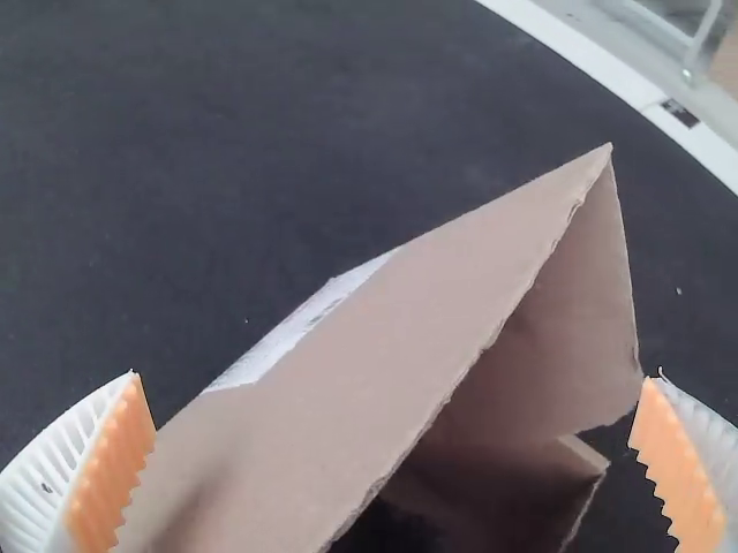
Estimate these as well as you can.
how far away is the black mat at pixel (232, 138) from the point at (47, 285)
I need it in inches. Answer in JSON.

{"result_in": 6.8}

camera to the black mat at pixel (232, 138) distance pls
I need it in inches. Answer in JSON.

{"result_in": 16.5}

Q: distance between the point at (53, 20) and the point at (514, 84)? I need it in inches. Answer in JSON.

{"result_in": 18.4}

